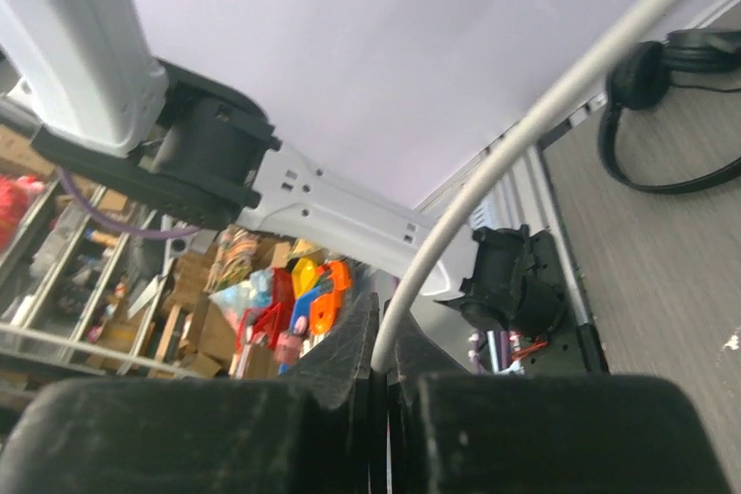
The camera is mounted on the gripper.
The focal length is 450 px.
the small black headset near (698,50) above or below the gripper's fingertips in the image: above
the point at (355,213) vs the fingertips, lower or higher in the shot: higher
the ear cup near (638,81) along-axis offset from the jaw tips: 34 cm
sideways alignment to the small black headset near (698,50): right: 28 cm
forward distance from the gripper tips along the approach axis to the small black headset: 31 cm
